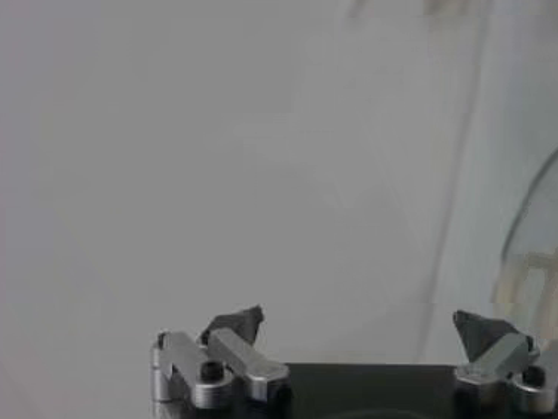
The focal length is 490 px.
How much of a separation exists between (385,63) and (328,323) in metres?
0.336

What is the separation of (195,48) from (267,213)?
0.705ft

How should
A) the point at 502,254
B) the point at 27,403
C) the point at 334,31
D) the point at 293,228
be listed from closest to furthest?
the point at 502,254 → the point at 334,31 → the point at 293,228 → the point at 27,403

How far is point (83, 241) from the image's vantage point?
0.646m

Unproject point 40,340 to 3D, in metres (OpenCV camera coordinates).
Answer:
(-0.305, 0.169, 0.676)

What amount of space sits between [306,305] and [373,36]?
346 millimetres

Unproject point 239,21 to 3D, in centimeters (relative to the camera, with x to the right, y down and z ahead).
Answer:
(-4.5, -22.1, 58.0)

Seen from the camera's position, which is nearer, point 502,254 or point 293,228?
point 502,254

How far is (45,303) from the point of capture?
66.5cm

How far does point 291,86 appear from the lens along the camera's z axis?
590 mm

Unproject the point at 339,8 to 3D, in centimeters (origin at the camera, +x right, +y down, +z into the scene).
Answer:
(7.2, -23.9, 57.0)

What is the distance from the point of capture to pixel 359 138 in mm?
594

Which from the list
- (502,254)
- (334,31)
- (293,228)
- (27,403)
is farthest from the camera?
(27,403)

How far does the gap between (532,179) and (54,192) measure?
54.6 cm

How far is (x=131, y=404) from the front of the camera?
68.4cm

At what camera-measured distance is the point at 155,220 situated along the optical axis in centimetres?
63.4

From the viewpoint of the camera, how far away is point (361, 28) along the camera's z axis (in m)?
0.571

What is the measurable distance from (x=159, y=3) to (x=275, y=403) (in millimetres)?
536

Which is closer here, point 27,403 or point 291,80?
point 291,80

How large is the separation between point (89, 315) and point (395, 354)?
0.400 metres

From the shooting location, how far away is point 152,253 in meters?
0.643

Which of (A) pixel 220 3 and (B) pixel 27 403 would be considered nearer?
(A) pixel 220 3

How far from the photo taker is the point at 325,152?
1.971ft
